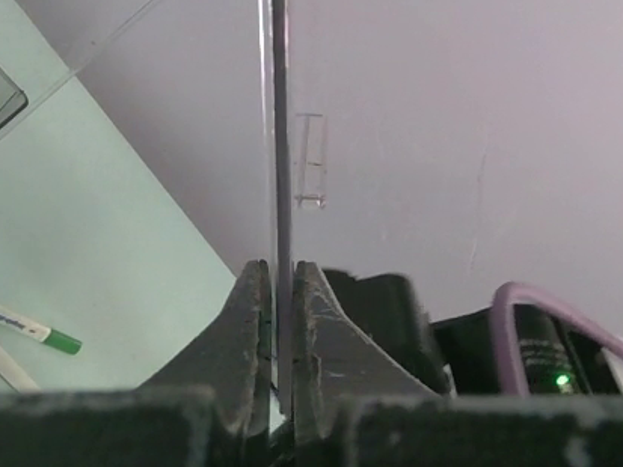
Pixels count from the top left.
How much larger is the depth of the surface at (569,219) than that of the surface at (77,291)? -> 16.0cm
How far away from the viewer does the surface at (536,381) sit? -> 28.6cm
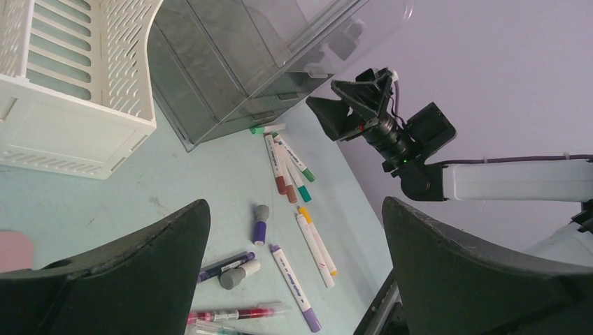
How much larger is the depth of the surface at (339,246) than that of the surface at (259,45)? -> 24.9cm
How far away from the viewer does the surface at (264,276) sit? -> 37.1cm
